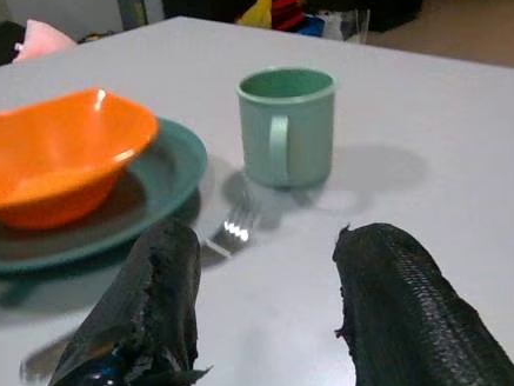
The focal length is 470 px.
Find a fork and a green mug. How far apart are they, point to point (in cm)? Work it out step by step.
Fork: pixel (232, 235), depth ≈ 34.2 cm
Green mug: pixel (285, 102), depth ≈ 35.2 cm
Gap in the image plane ≈ 10.6 cm
Depth gap = 35.2 - 34.2 = 1.0 cm
Straight-line distance = √(gap in the image plane² + depth gap²) = √(10.6² + 1.0²) = 10.6 cm
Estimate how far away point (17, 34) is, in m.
1.000
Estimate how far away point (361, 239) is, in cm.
8.9
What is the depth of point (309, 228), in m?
0.343
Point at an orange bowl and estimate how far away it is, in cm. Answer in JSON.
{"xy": [39, 165], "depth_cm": 42.1}
